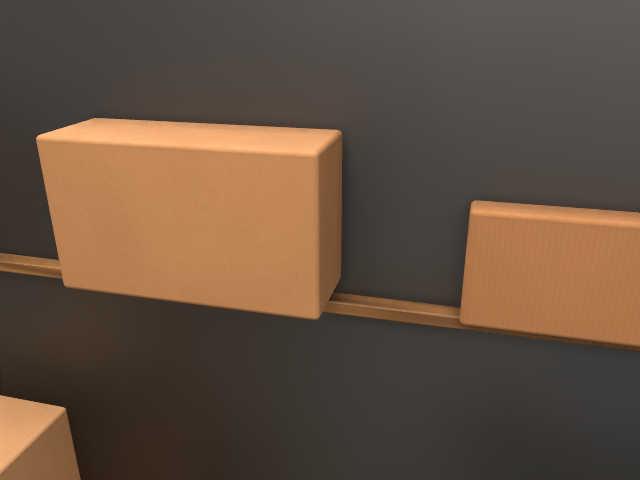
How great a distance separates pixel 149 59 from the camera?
46.07 inches

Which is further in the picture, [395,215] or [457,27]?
[395,215]

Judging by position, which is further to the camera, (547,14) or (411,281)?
(411,281)

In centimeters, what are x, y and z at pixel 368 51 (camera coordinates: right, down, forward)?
(8.7, -33.9, 105.5)

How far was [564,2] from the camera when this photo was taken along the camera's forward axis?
948 mm

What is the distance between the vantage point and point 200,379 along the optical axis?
144.8 cm

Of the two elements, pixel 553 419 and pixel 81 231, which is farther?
pixel 553 419

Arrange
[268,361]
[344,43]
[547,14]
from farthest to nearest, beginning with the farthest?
[268,361] → [344,43] → [547,14]

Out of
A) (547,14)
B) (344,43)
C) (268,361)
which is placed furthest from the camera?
(268,361)

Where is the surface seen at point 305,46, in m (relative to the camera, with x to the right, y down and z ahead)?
(-0.027, -0.356, 1.081)

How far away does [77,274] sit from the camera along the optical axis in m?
1.190

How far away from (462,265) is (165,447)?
0.951 metres

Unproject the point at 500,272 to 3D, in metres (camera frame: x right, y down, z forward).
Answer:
(0.333, 0.060, 1.082)

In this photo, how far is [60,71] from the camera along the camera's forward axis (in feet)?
4.041

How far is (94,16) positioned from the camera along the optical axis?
1.167 metres

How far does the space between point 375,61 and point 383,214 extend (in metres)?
0.292

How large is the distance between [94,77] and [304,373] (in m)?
0.790

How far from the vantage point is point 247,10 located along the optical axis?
3.557 ft

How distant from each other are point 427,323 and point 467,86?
1.526ft

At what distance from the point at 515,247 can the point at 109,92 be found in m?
0.868

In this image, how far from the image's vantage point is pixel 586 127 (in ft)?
3.309

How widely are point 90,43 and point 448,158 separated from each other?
29.64 inches

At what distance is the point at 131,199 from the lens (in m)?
1.089
